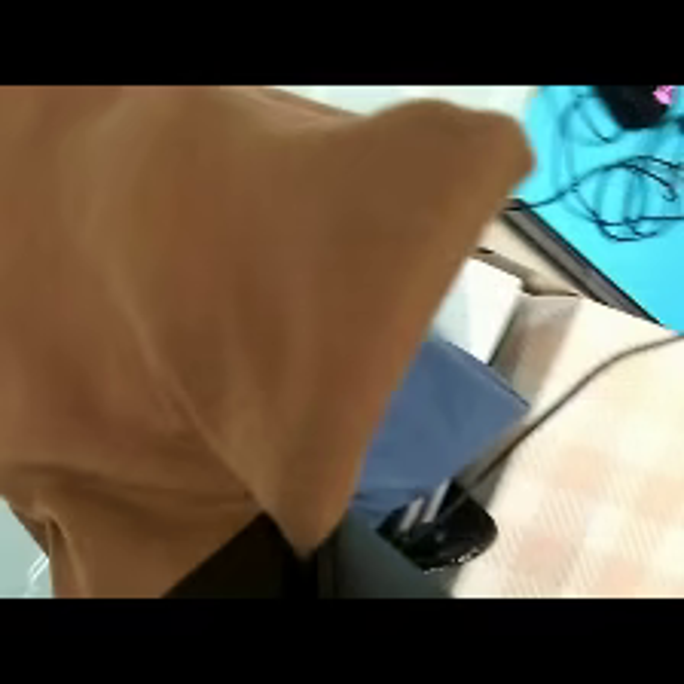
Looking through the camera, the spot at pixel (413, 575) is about 14.1 cm away.
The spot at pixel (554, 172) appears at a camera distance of 48.4 cm.
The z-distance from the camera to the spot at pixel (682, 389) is 51.1 cm.
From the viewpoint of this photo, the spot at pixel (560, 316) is 48.9 cm away.
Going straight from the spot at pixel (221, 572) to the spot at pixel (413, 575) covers 3.9 cm.
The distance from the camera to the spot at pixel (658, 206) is 49.5 cm.
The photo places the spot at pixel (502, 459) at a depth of 49.5 cm.
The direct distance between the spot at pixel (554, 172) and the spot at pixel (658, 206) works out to 8.0 cm.
